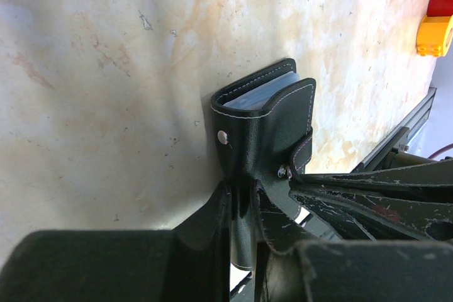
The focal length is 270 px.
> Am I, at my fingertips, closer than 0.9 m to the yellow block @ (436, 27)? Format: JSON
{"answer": true}
